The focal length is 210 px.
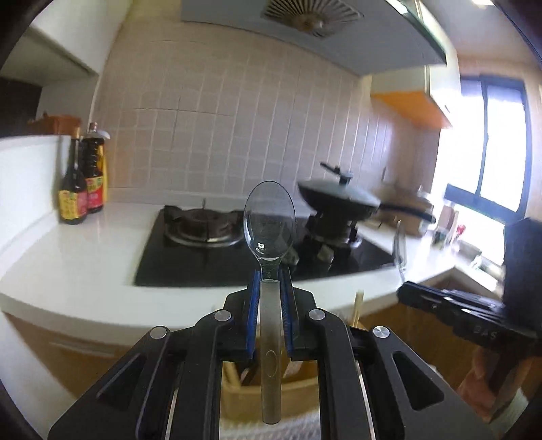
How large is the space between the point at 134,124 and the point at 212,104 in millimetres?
303

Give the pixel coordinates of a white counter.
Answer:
(85, 267)

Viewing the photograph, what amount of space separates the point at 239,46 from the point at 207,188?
60.4 cm

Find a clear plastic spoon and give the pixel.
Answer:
(269, 220)

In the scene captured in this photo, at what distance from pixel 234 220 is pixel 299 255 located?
20.2 centimetres

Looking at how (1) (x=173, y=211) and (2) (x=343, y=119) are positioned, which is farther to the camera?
(2) (x=343, y=119)

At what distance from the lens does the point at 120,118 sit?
543 mm

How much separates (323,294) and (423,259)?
0.574 m

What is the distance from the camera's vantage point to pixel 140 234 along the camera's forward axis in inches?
17.83

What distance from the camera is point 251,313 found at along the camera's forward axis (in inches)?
3.08

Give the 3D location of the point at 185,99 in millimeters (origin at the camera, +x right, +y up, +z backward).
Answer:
(-314, 461, -617)

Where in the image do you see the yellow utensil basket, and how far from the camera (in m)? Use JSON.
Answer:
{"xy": [305, 396], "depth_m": 0.179}

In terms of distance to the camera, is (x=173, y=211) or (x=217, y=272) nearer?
(x=217, y=272)

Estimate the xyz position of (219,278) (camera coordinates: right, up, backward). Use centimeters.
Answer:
(-9.4, -9.7, -35.9)

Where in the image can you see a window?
(488, 149)

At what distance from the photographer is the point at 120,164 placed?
1.990ft

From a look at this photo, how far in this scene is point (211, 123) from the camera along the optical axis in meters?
0.688

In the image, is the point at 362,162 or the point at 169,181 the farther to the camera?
the point at 362,162

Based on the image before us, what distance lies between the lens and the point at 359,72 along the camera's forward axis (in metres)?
0.770

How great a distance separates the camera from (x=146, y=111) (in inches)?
22.71

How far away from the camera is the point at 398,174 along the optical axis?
3.762 ft
